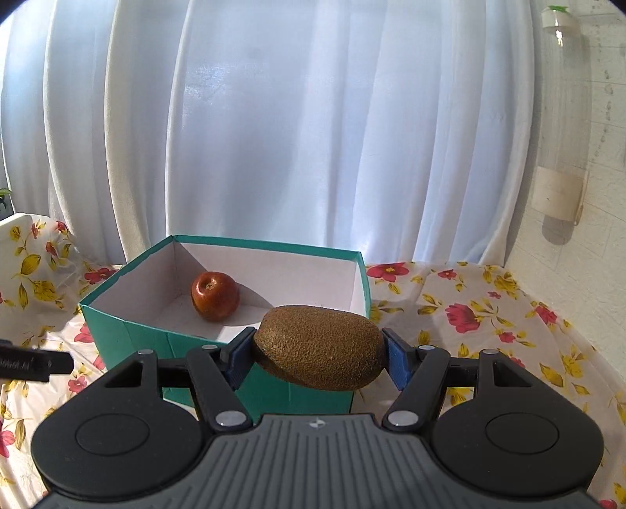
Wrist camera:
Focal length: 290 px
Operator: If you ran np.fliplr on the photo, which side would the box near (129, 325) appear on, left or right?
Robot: right
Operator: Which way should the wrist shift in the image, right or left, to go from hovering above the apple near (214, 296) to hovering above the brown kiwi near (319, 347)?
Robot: right
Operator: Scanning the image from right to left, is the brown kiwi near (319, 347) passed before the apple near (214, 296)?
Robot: yes
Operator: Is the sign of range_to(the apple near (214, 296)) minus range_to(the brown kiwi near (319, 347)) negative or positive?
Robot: positive
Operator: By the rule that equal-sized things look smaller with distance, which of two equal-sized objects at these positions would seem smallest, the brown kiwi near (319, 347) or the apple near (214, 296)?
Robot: the apple
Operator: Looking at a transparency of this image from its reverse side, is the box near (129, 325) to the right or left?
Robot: right
